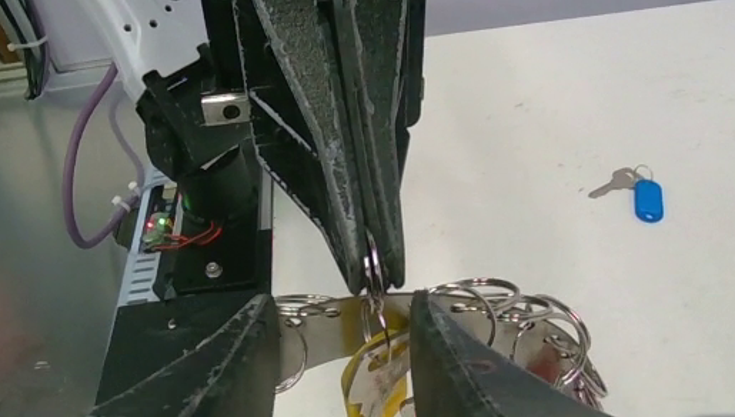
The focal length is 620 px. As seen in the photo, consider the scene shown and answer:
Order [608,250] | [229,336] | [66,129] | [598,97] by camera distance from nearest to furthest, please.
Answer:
[229,336] → [608,250] → [598,97] → [66,129]

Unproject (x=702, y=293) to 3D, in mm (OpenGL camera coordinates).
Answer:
(242, -62, -448)

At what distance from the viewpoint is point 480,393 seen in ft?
0.281

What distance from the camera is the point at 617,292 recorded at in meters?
0.457

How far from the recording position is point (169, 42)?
1.455ft

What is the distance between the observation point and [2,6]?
702 millimetres

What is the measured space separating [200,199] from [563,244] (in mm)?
300

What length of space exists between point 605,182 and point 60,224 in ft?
1.627

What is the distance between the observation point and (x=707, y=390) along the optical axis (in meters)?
0.395

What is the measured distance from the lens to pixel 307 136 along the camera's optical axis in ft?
0.604

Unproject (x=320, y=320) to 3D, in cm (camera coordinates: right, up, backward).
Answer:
(-1.2, -2.9, -15.7)

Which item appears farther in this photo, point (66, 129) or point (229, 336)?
point (66, 129)

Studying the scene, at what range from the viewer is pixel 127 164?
624 mm

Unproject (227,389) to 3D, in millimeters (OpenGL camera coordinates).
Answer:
(-20, -26, -87)

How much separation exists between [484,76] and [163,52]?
357 mm

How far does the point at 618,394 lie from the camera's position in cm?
39.9

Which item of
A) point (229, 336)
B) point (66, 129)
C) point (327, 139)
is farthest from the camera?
point (66, 129)

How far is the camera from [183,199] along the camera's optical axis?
0.537 metres

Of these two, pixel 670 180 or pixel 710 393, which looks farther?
pixel 670 180

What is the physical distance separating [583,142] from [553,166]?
0.045 m

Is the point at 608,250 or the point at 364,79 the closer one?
the point at 364,79

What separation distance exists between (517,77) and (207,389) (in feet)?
2.052

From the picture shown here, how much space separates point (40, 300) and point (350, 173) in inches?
17.43
